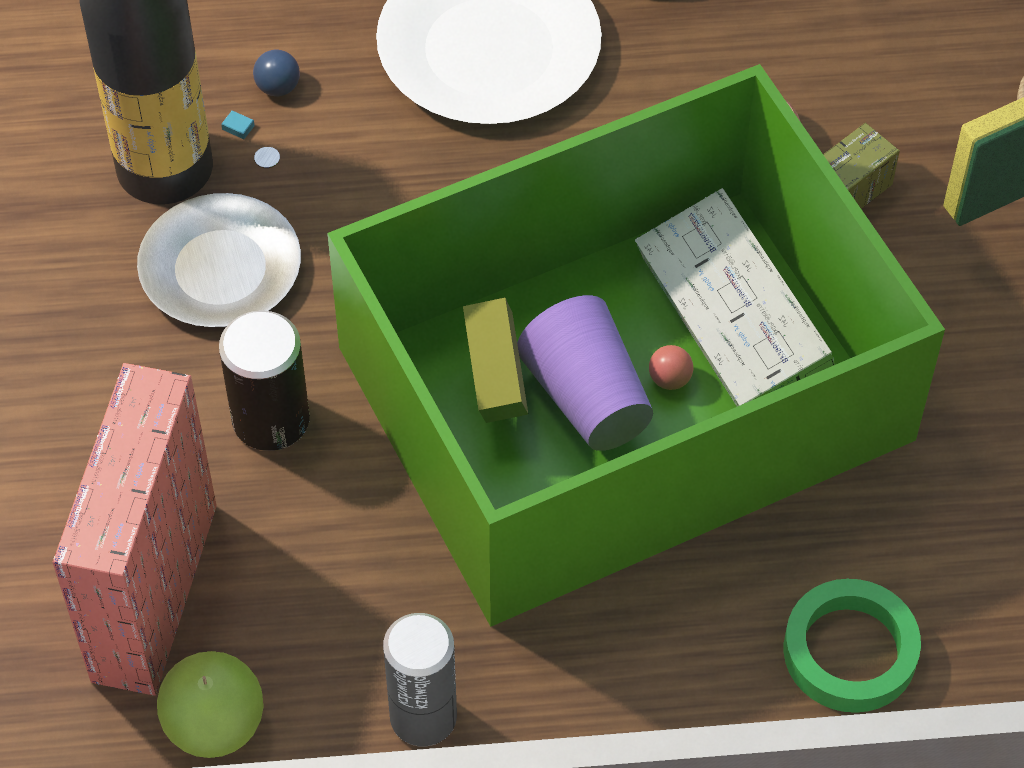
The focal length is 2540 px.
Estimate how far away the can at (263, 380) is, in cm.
203.2
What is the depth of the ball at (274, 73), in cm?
231.9
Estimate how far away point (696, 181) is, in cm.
223.4
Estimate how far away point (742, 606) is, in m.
2.07
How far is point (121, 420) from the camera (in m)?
1.92
